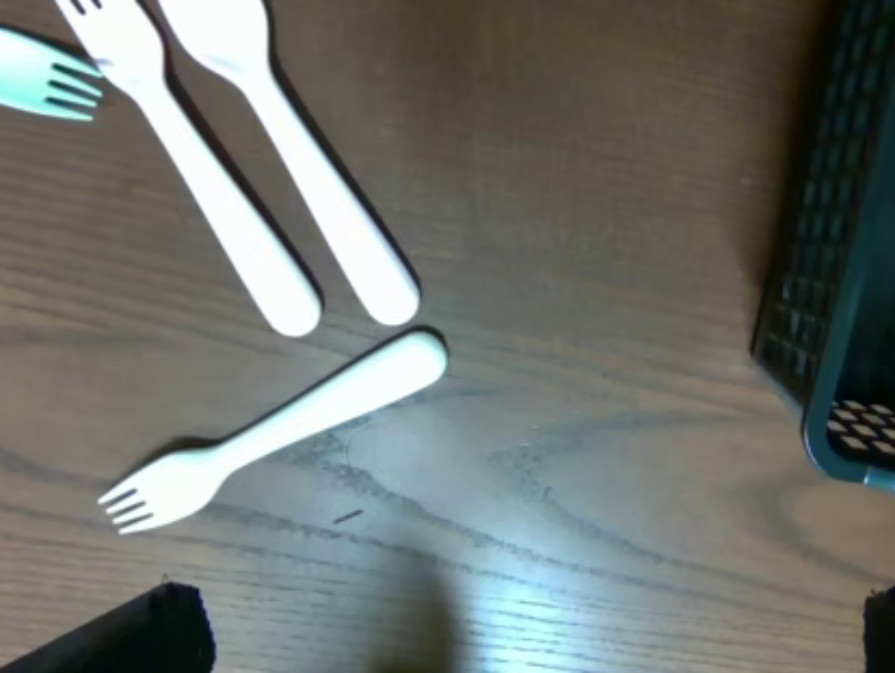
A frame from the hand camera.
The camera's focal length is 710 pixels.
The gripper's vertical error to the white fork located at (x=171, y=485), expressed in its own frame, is 9.8 cm down.
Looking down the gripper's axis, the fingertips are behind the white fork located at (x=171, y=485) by 17.1 cm.
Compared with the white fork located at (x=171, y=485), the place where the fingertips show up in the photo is lower.
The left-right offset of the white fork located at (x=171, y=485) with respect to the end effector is 14.8 cm to the left.
